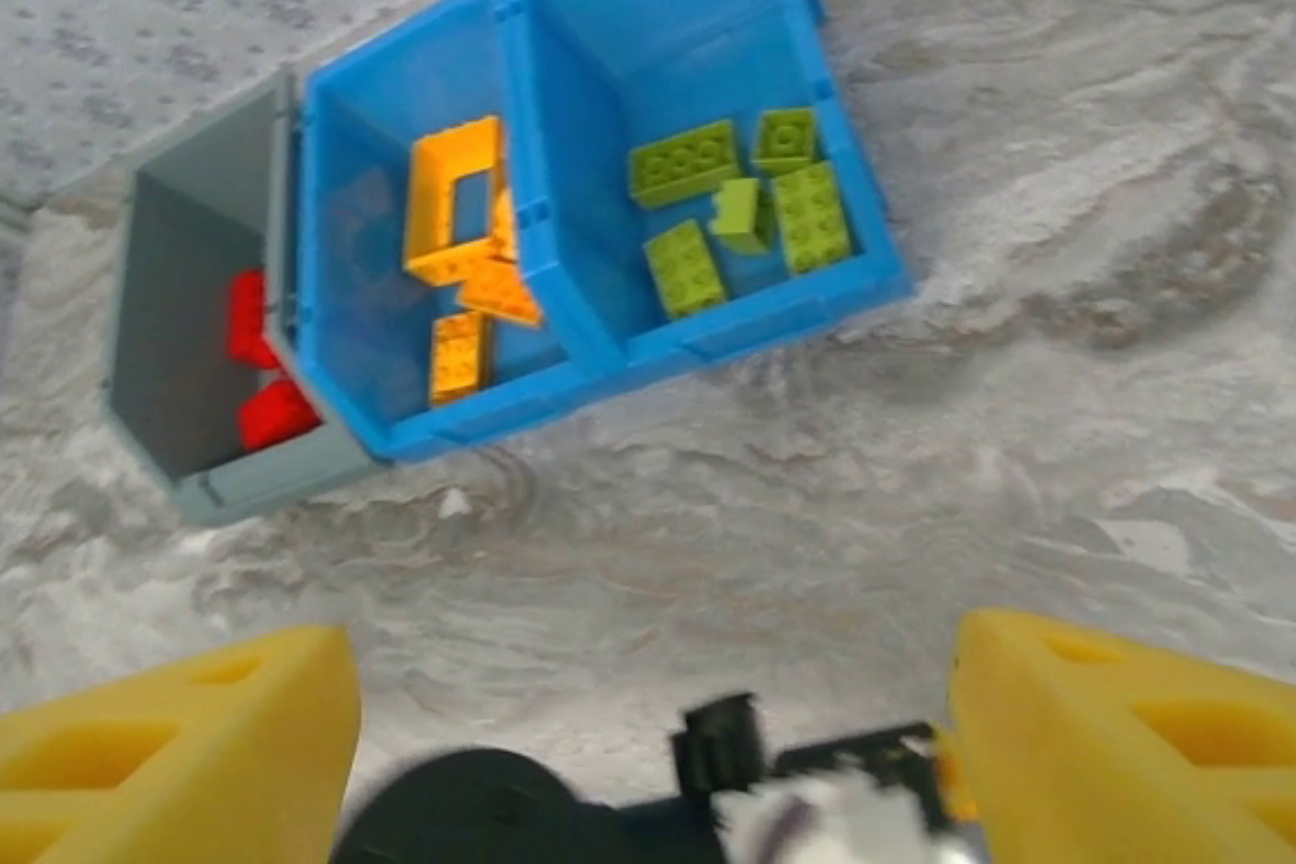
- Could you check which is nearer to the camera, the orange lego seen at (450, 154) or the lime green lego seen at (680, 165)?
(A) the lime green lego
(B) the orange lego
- (A) the lime green lego
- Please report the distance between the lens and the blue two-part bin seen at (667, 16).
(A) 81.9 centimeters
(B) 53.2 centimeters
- (B) 53.2 centimeters
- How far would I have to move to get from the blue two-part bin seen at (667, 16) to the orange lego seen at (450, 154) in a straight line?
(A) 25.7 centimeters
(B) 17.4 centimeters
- (B) 17.4 centimeters
